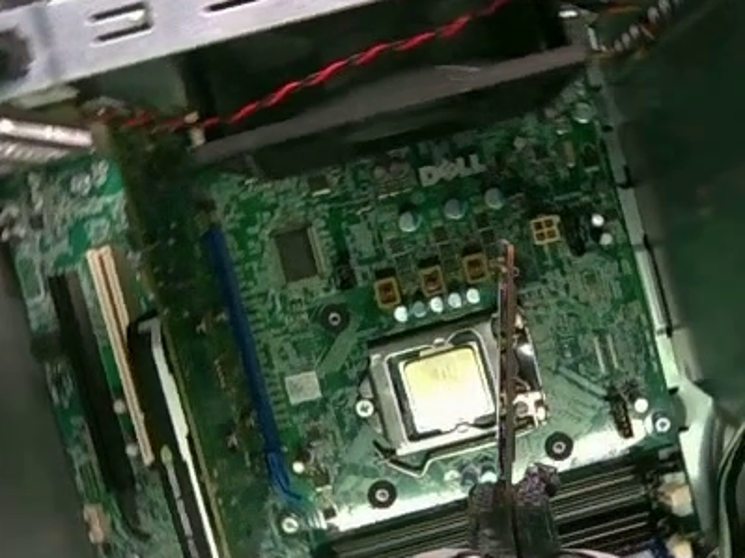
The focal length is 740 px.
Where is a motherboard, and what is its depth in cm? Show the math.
Position in the image: (267, 353)
Edge pixels: (54, 404), (646, 297)
Size in pixels = sqrt((646 - 54)^2 + (404 - 297)^2) = 602 px
Physical size ≈ 24.5 cm
Depth = focal length * physical size / size in pixels = 740 * 24.5 / 602 = 30.1 cm
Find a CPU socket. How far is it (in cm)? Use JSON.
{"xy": [430, 387], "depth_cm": 29.7}
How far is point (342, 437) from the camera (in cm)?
30.3
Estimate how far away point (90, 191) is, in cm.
29.8
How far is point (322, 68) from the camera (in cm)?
15.8
